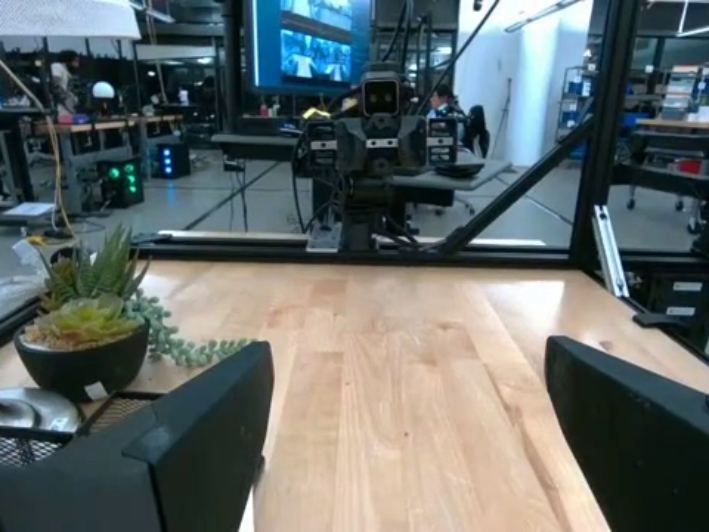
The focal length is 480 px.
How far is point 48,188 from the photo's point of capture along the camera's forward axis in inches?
170.44

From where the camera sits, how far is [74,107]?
425.0 centimetres

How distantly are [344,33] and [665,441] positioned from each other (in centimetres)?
170.2

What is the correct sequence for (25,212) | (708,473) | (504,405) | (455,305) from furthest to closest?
(25,212), (455,305), (504,405), (708,473)

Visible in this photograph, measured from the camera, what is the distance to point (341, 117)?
0.59 metres

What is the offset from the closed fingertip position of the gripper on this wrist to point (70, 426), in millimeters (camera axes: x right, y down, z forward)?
(-203, 88, 211)

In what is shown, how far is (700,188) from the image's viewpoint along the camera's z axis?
74.4cm

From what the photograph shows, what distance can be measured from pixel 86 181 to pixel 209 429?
505.4 cm

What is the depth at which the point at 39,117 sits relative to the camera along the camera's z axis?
395.4cm

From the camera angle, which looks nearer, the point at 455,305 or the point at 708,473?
the point at 708,473

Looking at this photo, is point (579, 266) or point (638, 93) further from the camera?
point (638, 93)

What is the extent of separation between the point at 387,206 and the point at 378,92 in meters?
0.23

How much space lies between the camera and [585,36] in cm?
447.6

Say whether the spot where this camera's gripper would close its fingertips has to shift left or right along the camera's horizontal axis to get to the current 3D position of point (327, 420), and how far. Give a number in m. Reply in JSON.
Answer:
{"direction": "left", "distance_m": 0.034}

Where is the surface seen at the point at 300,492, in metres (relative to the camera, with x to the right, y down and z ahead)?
(-0.036, 0.150, 0.313)

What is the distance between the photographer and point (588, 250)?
0.75m

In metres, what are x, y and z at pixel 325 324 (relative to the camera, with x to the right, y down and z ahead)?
(-0.034, 0.068, 0.556)

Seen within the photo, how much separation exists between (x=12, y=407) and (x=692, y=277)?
893 mm

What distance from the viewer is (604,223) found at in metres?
0.72

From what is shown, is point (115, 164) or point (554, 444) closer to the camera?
point (554, 444)

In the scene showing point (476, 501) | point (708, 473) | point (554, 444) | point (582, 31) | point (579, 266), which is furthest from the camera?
point (582, 31)

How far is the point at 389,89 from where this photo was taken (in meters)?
0.59

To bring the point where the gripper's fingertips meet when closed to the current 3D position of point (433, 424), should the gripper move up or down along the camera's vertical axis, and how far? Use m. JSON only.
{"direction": "down", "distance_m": 0.108}

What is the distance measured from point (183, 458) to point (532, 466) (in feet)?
1.10

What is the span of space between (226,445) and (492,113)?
17.252 ft

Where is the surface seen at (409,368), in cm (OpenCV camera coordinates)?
(5.4, 10.1, 46.8)

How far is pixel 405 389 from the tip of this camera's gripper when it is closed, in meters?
0.34
